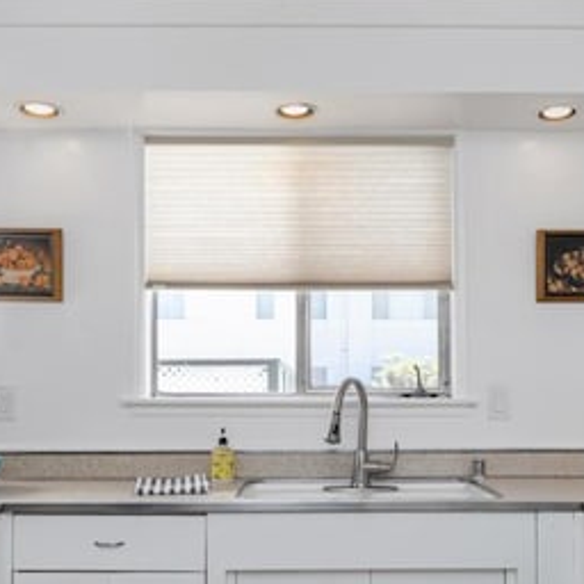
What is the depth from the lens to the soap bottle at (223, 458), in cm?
264.5
